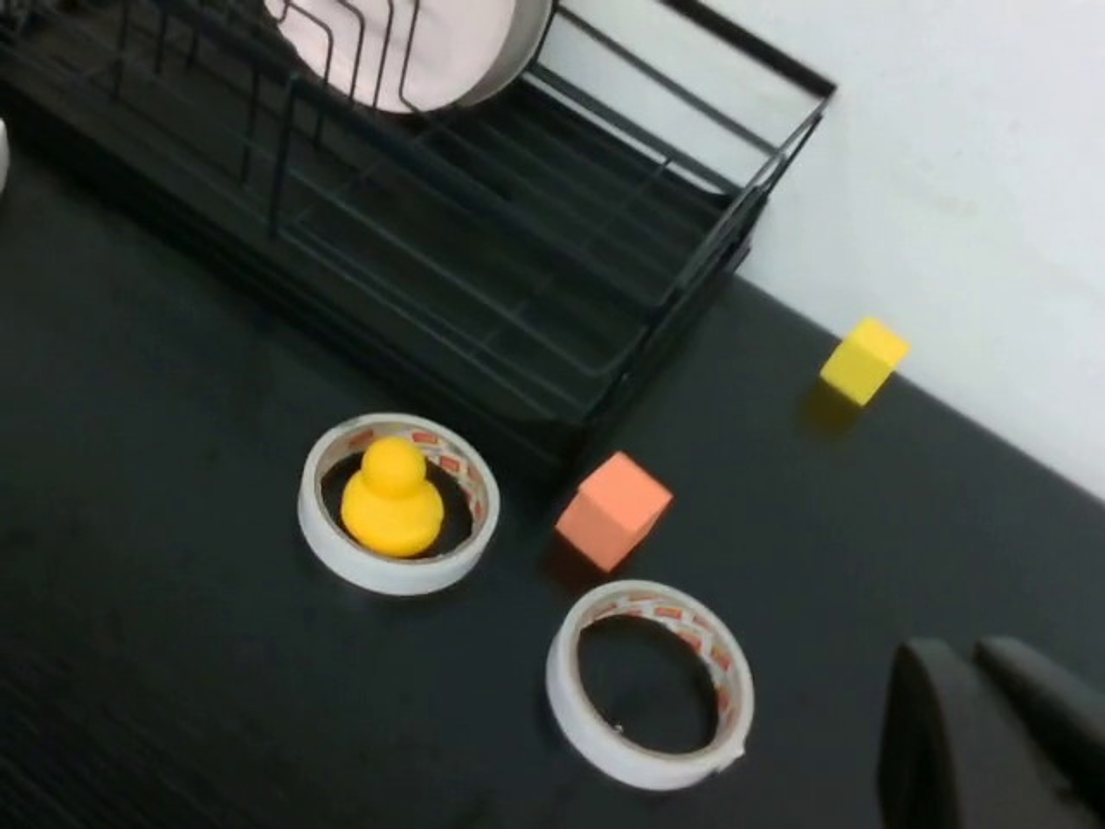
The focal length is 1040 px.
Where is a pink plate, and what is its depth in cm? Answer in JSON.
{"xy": [458, 35], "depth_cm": 66.6}
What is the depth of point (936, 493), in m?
0.68
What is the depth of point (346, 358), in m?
0.58
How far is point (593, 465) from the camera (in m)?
0.59
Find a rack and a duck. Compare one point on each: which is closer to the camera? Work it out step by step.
Rack: at (442, 254), depth ≈ 65.0 cm
Duck: at (392, 510), depth ≈ 49.7 cm
Comparison: 49.7 < 65.0
Closer to the camera: duck
